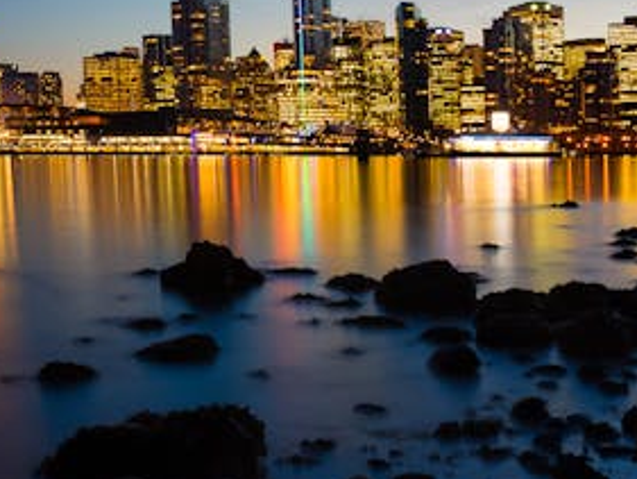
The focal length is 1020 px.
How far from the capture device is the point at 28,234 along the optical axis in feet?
223

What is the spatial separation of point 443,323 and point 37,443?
1668cm

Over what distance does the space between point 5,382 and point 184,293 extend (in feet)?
51.1

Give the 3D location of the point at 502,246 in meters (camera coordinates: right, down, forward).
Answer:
(10.54, 0.47, 62.13)

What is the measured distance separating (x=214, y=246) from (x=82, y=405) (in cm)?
1878

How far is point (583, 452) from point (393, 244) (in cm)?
4464

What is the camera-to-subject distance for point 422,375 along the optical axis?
2598cm

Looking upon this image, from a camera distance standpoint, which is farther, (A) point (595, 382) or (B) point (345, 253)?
(B) point (345, 253)

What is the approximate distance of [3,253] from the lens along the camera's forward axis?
5727 centimetres

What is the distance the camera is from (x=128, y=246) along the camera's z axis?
61.3 meters

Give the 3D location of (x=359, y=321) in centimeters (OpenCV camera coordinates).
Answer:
(126, 267, 3361)

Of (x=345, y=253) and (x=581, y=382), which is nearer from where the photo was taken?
(x=581, y=382)

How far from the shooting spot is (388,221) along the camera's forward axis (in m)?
79.5

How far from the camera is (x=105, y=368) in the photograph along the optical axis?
1085 inches

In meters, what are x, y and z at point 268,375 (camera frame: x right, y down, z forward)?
(-1.32, 3.55, 26.51)

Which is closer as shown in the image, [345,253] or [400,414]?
[400,414]

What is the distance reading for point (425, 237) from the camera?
67064 millimetres

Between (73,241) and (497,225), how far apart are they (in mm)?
31162

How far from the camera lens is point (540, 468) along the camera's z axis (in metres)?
17.8

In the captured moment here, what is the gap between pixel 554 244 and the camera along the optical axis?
6348 cm

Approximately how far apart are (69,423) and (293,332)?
11733 millimetres
